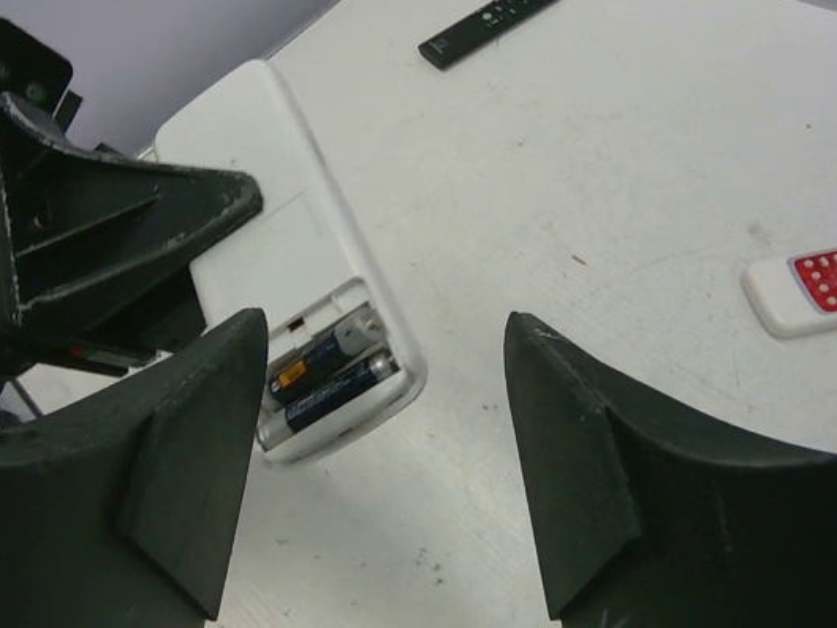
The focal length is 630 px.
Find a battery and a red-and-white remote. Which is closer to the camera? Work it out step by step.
Battery: at (347, 342), depth ~ 16.7 cm
Red-and-white remote: at (829, 288), depth ~ 39.8 cm
Depths: 16.7 < 39.8
Closer: battery
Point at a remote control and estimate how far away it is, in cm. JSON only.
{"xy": [488, 22], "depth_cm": 61.3}
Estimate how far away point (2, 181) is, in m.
0.21
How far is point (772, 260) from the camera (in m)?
0.42
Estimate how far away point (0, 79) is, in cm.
24.6
